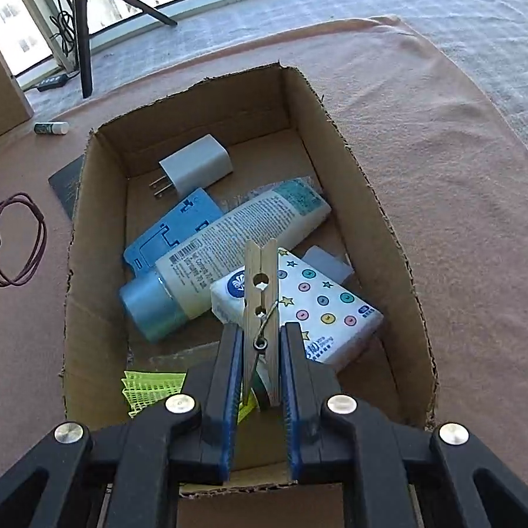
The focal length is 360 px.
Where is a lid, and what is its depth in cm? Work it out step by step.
Location: (148, 303)
Endpoints: (133, 279), (169, 333)
Size in pixels = √((169 − 133)² + (333 − 279)²) = 65 px
True size ≈ 3.9 cm
Depth = focal length × true size / size in pixels = 360 × 3.9 / 65 = 21.6 cm
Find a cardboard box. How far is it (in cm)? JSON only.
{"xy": [276, 130], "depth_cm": 29.7}
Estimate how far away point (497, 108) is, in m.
0.273
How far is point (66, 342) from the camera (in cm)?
16.6
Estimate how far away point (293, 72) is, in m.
0.247
